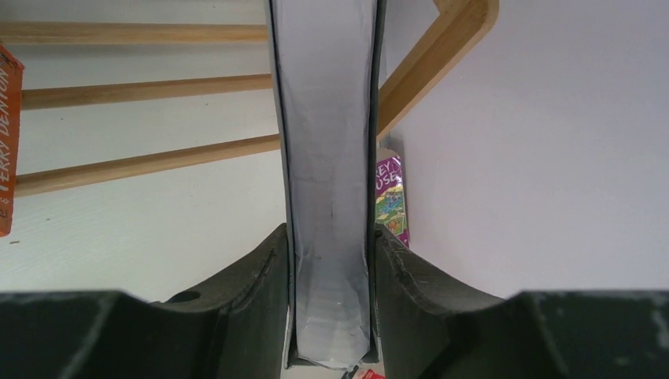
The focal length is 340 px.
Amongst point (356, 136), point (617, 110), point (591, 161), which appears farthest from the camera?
point (591, 161)

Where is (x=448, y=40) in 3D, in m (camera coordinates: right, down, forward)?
(0.073, -0.097, 0.219)

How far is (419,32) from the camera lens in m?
0.42

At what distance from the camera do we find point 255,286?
8.2 cm

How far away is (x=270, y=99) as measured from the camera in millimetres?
396

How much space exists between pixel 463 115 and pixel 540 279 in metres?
0.22

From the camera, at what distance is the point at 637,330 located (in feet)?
0.10

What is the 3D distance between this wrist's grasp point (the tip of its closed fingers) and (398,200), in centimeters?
40.6

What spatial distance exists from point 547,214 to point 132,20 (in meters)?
0.45

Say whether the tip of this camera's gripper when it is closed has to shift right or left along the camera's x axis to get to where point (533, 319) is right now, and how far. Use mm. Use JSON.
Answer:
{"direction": "right", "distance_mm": 21}

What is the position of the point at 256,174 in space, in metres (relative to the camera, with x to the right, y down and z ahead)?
(-0.099, -0.021, 0.420)

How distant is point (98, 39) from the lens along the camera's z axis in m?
0.26

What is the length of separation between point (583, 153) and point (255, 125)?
33.8 cm

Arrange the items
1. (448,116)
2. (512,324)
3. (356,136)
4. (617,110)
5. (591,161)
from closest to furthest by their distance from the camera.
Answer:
(512,324), (356,136), (617,110), (591,161), (448,116)

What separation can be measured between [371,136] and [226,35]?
0.842 ft

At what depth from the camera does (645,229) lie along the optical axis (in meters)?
0.29

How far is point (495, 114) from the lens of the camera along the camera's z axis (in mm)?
376

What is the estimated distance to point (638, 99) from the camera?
265 millimetres

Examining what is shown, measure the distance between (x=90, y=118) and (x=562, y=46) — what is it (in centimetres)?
42.8

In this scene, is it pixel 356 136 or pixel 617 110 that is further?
pixel 617 110

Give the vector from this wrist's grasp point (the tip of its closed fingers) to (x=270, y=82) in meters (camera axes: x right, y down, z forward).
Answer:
(-0.066, -0.128, 0.197)

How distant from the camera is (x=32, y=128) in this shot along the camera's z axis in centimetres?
28.6

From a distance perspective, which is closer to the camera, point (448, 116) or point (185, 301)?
point (185, 301)

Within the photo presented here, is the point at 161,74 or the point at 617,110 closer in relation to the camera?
the point at 617,110

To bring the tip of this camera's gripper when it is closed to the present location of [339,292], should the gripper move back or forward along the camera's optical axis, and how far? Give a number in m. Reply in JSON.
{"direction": "back", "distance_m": 0.022}

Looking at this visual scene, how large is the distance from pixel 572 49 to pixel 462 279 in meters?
0.35

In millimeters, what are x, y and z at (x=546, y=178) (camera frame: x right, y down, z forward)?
(220, -13, 352)
